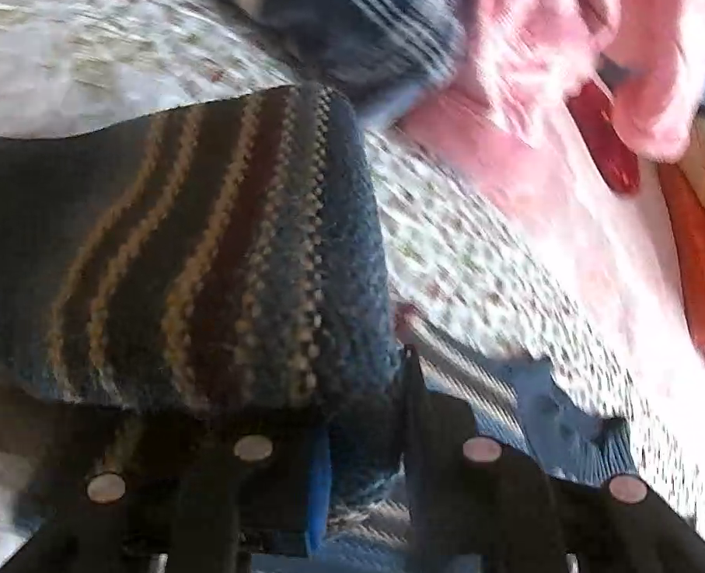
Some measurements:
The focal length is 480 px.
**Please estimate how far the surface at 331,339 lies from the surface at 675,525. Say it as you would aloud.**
seven centimetres

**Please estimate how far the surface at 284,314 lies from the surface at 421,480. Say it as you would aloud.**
four centimetres

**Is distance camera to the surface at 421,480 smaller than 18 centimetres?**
yes

